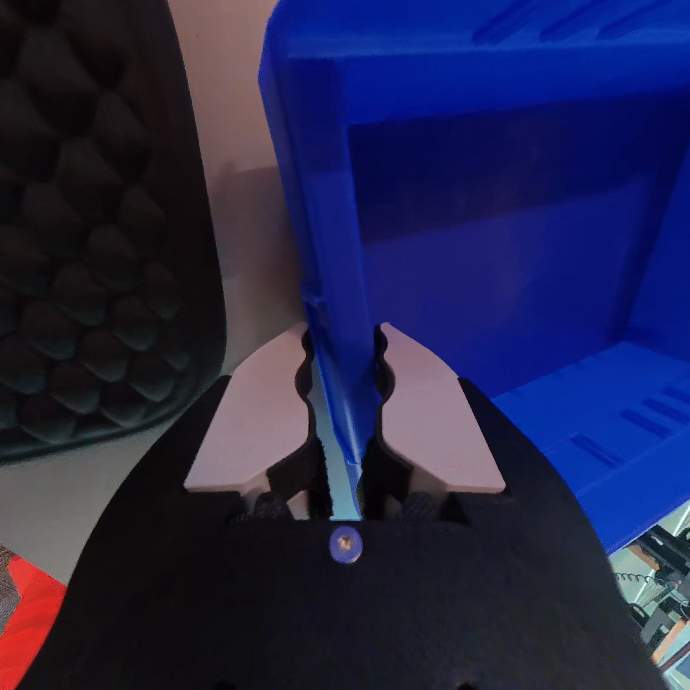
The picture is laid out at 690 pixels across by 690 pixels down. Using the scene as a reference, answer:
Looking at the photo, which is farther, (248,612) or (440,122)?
(440,122)

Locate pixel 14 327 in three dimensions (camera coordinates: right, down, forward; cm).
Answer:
(-10.3, -0.5, 9.1)

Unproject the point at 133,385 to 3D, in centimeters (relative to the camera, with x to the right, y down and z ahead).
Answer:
(-8.1, 1.6, 11.0)

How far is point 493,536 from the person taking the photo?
5.5 cm

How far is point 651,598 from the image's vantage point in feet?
9.540

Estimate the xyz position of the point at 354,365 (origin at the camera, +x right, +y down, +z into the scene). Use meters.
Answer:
(0.004, 0.008, 0.110)

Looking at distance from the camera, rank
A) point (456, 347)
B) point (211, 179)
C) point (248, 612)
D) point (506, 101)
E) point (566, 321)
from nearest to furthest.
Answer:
1. point (248, 612)
2. point (211, 179)
3. point (506, 101)
4. point (456, 347)
5. point (566, 321)

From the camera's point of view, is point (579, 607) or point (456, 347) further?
point (456, 347)

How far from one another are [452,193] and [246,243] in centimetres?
10.4

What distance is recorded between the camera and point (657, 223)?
0.215 meters

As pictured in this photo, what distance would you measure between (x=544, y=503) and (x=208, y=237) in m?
0.125

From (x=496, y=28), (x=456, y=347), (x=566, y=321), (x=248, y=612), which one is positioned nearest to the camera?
(x=248, y=612)

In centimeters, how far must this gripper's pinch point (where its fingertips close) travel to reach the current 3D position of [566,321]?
18.8

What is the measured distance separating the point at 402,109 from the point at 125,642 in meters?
0.162

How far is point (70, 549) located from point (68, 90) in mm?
197

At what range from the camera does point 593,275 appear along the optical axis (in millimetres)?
213

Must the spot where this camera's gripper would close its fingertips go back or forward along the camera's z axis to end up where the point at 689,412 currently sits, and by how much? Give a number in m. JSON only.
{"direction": "forward", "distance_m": 0.035}

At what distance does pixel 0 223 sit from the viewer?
0.081 meters

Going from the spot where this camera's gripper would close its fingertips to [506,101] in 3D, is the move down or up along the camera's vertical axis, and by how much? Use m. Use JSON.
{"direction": "up", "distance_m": 0.102}

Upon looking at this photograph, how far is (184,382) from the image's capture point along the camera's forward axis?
117mm

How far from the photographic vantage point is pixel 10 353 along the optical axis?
93 mm

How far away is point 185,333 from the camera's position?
0.362 ft

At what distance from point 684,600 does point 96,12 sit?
3399mm

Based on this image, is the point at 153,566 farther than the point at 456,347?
No

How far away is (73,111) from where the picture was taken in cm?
7.8

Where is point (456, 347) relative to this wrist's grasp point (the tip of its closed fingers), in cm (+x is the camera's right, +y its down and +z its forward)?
(7.5, 1.0, 4.6)

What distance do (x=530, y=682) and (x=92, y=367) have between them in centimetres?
13.6
